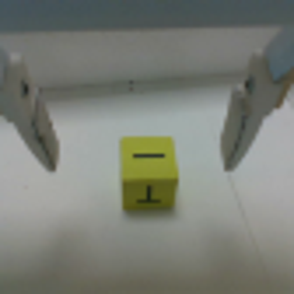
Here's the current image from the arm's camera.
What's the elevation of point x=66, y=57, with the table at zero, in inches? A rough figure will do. Roughly 1 in
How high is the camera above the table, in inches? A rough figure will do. Roughly 8 in
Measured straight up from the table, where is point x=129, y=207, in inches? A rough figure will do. Roughly 0 in
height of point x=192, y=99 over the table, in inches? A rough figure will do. Roughly 0 in
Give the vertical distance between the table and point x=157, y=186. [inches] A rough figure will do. Roughly 1 in
